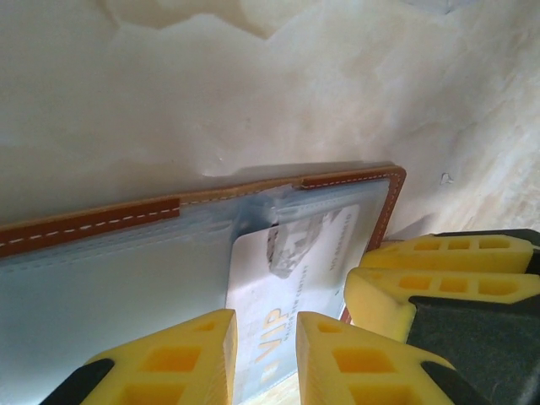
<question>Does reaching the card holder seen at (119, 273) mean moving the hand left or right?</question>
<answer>left</answer>
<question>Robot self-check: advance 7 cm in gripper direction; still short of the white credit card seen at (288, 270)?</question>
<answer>no</answer>
